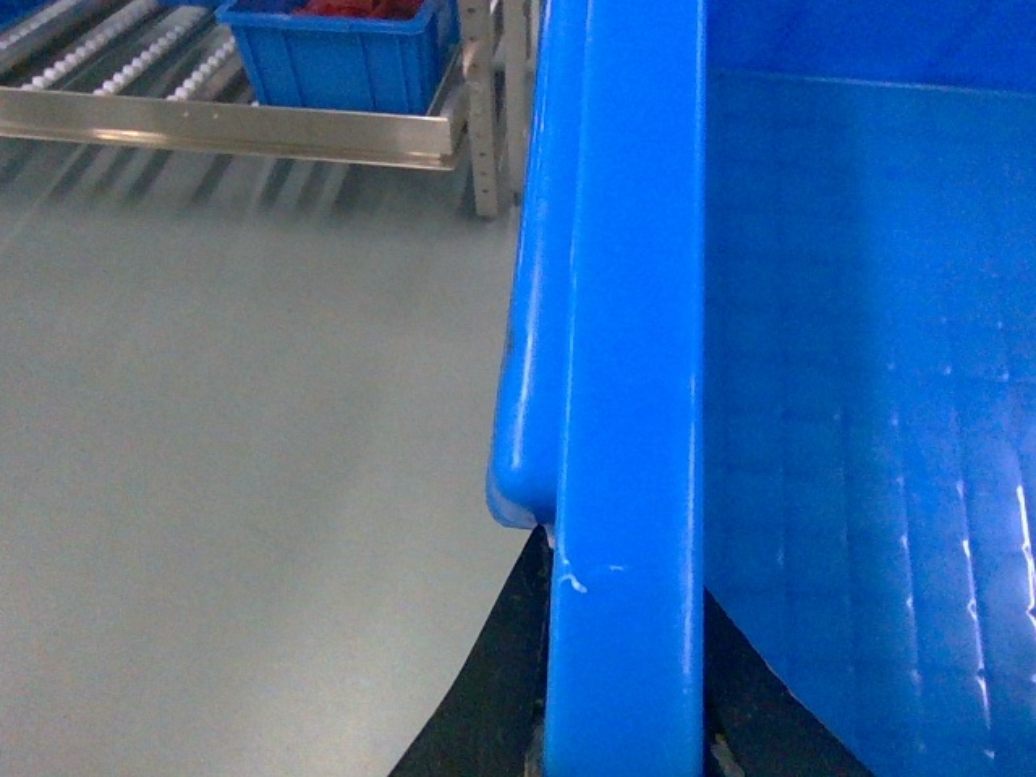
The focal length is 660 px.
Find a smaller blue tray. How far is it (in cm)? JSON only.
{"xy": [339, 57], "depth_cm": 110.8}
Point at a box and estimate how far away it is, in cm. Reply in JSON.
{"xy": [842, 405], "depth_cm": 23.5}
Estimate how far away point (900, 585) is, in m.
0.22
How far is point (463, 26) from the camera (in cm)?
114.5
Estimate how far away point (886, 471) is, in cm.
22.9
